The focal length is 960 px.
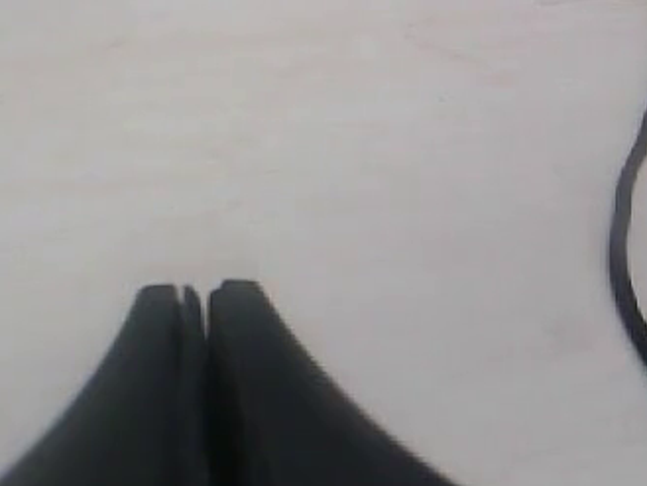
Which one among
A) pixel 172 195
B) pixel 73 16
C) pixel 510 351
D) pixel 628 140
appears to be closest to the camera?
pixel 510 351

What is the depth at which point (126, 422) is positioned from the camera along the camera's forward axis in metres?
0.084

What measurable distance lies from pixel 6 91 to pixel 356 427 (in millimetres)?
476

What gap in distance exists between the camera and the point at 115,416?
3.34 inches

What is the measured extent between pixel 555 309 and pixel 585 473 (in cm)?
7.6

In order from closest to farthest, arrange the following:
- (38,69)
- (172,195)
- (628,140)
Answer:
(172,195) → (628,140) → (38,69)

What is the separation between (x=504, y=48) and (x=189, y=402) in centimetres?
49.5

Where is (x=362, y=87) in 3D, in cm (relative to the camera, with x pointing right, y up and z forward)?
(2.2, 8.4, 52.4)

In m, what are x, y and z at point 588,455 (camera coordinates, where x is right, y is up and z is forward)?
(0.086, -0.069, 0.345)

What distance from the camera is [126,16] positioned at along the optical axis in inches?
23.03

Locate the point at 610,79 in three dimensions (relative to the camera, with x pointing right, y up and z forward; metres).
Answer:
(0.150, 0.087, 0.532)

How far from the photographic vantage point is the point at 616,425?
1.166 feet

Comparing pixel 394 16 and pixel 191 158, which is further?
pixel 394 16

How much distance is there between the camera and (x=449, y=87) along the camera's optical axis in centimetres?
52.5

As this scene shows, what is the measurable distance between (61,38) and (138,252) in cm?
21.0

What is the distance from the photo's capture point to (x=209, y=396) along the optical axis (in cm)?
10.7

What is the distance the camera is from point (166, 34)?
570 millimetres

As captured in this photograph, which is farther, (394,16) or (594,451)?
(394,16)

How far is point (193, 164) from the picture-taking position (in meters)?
0.466

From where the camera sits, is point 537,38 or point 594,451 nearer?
point 594,451

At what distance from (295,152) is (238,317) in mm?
373

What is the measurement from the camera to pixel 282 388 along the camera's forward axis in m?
0.091

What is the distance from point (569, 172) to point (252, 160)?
5.78 inches
